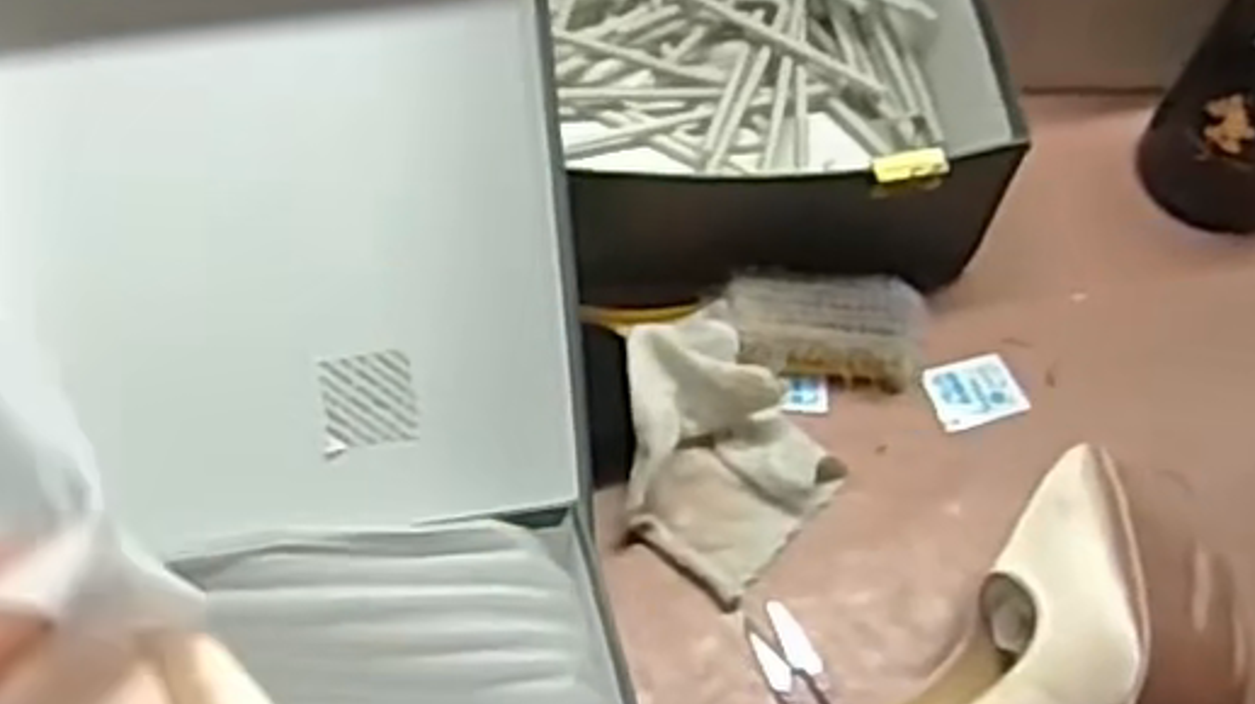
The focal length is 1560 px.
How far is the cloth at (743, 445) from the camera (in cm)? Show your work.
Endpoints: (626, 333), (826, 504)
Real span ≈ 12.1 cm
Apparent span = √((826 − 626)² + (504 − 333)²) = 263 px
Distance = focal length × real span / apparent span = 1560 × 12.1 / 263 = 71.8 cm
